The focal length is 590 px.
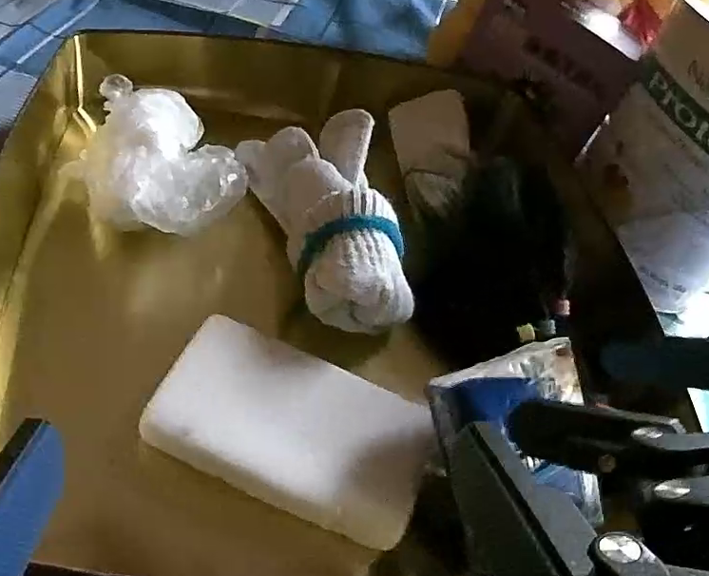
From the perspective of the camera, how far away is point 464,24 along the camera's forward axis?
15.22 inches

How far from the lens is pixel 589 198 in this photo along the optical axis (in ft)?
0.92

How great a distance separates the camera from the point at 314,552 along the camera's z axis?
7.26 inches

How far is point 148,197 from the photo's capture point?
22.4 cm

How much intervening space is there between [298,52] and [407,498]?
243mm

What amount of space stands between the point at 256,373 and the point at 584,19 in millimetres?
278

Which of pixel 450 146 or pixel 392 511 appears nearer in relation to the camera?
pixel 392 511

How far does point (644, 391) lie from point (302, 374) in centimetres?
14.5

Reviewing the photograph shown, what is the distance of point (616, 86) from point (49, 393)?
0.34 meters

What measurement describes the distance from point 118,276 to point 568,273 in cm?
19.4

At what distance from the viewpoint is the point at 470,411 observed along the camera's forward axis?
0.589ft

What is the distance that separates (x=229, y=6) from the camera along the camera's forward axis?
424 mm

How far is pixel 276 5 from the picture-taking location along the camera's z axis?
446 mm

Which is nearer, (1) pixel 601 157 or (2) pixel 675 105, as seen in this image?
(2) pixel 675 105

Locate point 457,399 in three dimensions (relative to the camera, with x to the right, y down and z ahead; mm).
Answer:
(33, 35, 183)

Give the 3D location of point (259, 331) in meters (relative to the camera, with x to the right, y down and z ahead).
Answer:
(-0.038, 0.018, 0.236)

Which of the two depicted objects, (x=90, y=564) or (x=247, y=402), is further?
(x=247, y=402)

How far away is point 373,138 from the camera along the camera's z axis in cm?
34.3

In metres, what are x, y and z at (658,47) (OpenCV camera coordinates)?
(0.180, -0.133, 0.282)

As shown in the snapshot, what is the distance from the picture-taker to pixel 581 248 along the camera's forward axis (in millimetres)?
286

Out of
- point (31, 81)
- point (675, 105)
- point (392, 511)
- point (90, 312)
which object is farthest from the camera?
point (31, 81)

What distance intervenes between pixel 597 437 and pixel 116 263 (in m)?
0.20

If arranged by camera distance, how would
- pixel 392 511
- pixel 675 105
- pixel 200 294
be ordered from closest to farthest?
pixel 392 511
pixel 200 294
pixel 675 105
